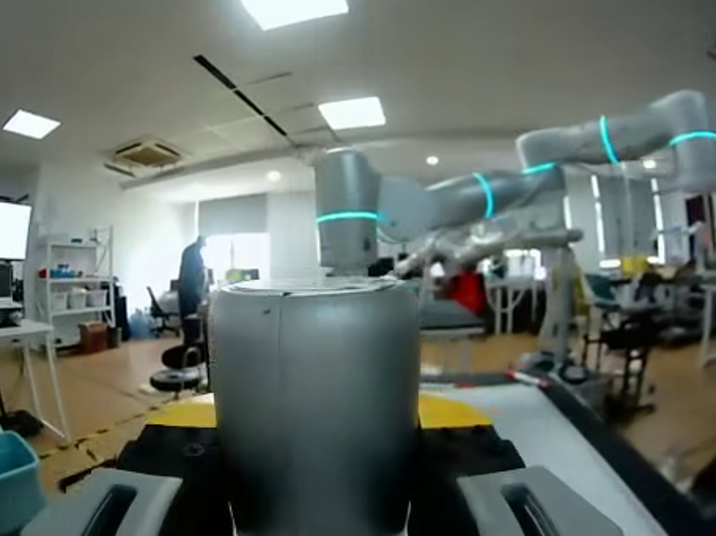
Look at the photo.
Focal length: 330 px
Distance of the spot at pixel x=155, y=38 from the lens?
a. 0.4 m b. 1.6 m c. 0.8 m d. 3.0 m
b. 1.6 m

I want to know how far the spot at pixel x=424, y=62 is from the camera.
a. 2.3 m b. 1.2 m
a. 2.3 m

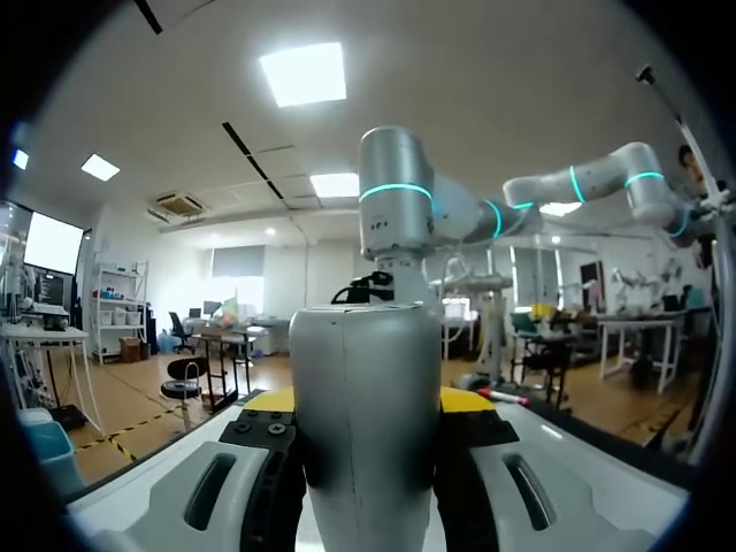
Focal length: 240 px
Distance of the spot at pixel x=278, y=359 from the lens?
a. 2.1 m b. 4.7 m c. 10.2 m d. 22.3 m
b. 4.7 m

I want to know how far the spot at pixel x=511, y=125 is from the camera.
a. 1.7 m b. 0.8 m c. 0.4 m
a. 1.7 m

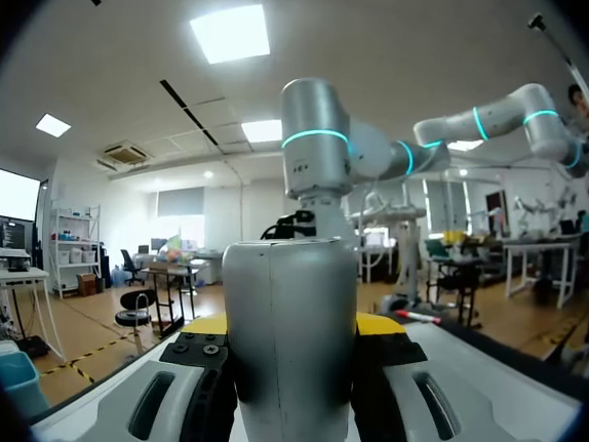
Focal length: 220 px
Distance of the spot at pixel x=241, y=87 from the lens?
a. 2.0 m b. 1.0 m
a. 2.0 m

I want to know how far the spot at pixel x=188, y=133 is from the camera.
a. 0.9 m b. 2.9 m c. 1.6 m
b. 2.9 m

